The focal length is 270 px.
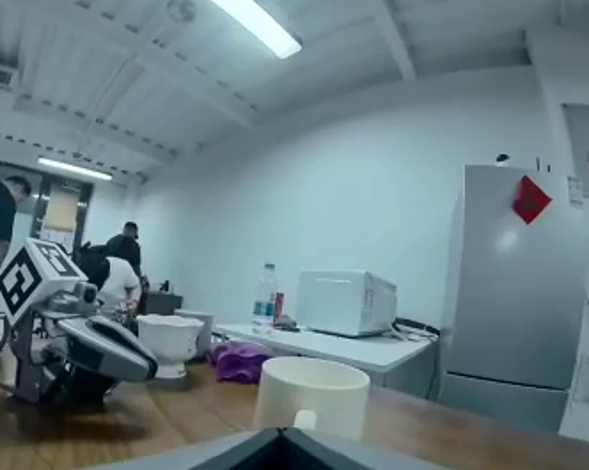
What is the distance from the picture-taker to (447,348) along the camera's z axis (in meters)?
0.896

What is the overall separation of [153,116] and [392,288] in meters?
3.301

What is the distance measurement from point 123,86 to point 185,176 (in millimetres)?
1387

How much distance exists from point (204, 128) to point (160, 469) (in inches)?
143.04

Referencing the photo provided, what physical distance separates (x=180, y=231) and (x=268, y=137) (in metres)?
1.604

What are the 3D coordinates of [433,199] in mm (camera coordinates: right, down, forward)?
(886, -256, 1659)

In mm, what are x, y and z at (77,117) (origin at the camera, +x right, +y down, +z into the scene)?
(-2703, -1662, 2880)

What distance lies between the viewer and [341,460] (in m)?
0.067

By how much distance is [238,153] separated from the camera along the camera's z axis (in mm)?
3001

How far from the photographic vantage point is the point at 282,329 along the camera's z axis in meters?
0.955

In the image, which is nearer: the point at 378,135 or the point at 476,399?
the point at 476,399

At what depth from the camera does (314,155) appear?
234.8 centimetres

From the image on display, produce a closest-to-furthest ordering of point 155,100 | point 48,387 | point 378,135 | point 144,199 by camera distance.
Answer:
point 48,387 → point 378,135 → point 155,100 → point 144,199

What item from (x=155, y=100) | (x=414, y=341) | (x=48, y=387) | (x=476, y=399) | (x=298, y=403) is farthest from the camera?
(x=155, y=100)

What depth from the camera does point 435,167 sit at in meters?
1.706

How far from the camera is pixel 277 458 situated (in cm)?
8.1

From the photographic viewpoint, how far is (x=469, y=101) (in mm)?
1676

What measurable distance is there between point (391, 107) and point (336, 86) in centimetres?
60.9

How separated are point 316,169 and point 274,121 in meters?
0.907

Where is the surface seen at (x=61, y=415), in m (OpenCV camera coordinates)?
(-0.228, 0.158, 0.165)

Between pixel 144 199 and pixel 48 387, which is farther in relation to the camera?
pixel 144 199

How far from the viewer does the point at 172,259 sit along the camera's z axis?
10.760ft

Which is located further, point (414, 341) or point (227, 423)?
point (414, 341)
